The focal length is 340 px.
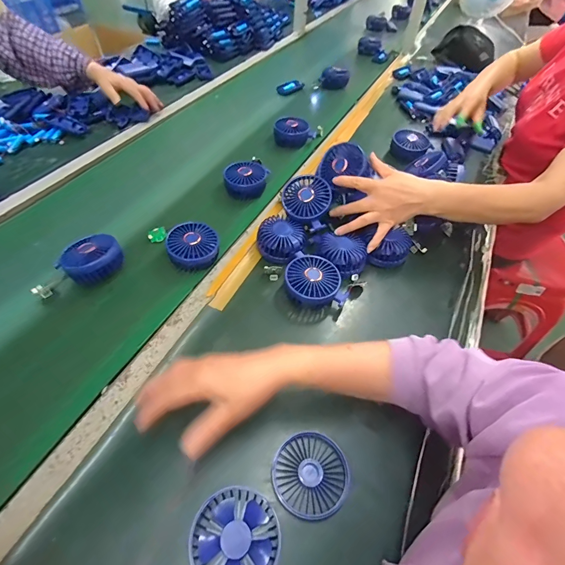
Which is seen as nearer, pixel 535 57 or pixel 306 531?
pixel 306 531

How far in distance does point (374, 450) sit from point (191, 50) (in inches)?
47.47

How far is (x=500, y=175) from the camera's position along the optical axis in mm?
790

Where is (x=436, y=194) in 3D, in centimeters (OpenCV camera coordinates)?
(25.0, -14.3, 55.2)

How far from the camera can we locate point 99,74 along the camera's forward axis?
814mm

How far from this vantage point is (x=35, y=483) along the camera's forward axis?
14.70 inches

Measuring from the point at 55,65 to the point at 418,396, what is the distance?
1.03 meters

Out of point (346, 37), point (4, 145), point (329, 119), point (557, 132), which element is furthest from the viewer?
point (346, 37)

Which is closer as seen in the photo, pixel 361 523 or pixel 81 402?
pixel 361 523

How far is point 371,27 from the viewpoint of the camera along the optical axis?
1363 millimetres

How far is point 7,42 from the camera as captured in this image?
0.77m

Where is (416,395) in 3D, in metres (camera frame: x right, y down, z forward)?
(0.155, 0.130, 0.392)

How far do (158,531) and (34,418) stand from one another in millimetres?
261

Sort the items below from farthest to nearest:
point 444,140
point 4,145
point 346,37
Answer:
1. point 346,37
2. point 444,140
3. point 4,145

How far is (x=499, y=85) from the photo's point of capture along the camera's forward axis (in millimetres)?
847

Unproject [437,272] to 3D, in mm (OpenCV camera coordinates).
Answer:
(279, -19, 610)

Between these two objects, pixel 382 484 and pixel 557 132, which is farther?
pixel 557 132

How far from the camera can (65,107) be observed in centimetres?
83.1

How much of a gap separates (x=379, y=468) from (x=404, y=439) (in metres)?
0.05

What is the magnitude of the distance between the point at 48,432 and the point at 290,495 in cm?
36.2

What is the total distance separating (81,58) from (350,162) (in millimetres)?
722

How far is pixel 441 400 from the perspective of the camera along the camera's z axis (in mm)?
348

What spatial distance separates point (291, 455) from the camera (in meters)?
0.41
